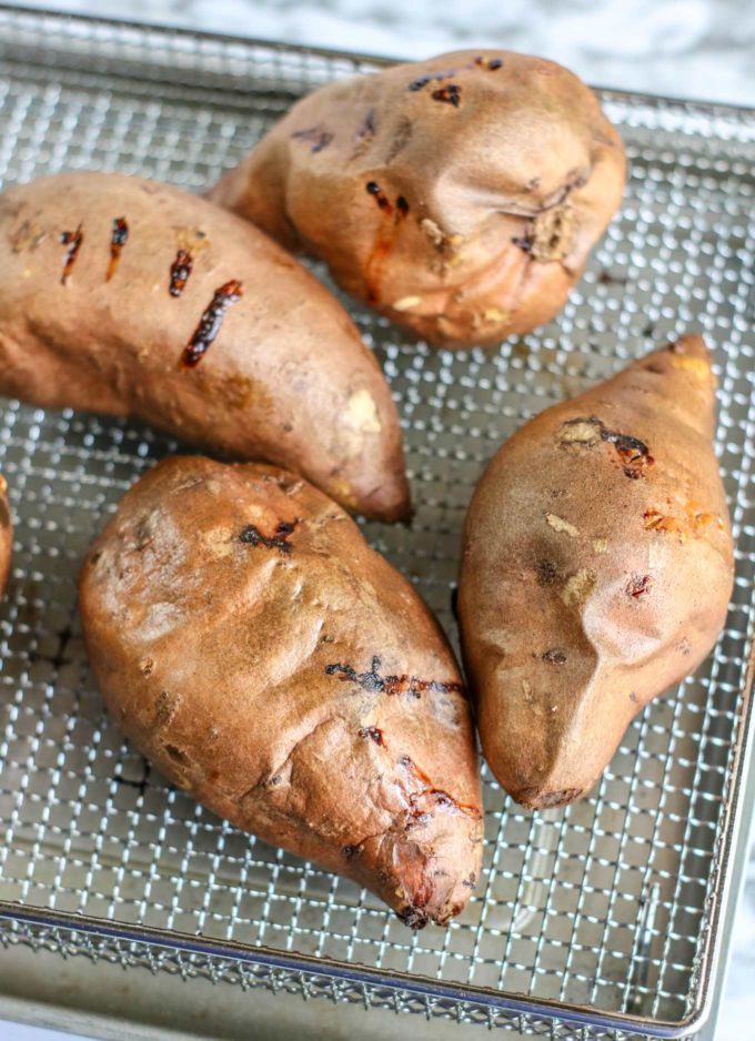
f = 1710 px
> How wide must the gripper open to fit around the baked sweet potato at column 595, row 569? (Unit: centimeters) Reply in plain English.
Around 7.4 cm across.
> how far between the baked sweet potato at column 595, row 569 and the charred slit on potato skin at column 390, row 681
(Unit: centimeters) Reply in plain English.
Around 6.3 cm, point to point.
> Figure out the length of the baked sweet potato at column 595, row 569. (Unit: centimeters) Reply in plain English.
13.0 cm or so.
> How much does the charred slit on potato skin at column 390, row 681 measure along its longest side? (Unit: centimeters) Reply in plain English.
Looks like 3.7 cm.
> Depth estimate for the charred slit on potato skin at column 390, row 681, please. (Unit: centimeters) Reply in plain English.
Estimated at 45.9 cm.
